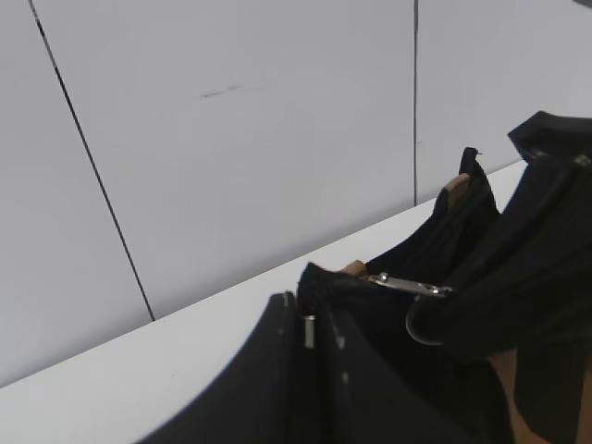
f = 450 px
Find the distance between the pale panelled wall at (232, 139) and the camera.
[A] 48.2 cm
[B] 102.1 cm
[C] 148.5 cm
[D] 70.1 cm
A
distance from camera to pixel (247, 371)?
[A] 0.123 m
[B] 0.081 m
B
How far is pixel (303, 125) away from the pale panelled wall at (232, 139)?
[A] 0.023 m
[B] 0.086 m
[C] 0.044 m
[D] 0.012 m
B
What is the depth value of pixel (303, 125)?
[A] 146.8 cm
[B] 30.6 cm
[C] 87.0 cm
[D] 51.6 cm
D
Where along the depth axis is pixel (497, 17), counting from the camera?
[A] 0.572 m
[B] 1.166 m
A
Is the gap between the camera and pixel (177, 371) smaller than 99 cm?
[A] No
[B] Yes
B
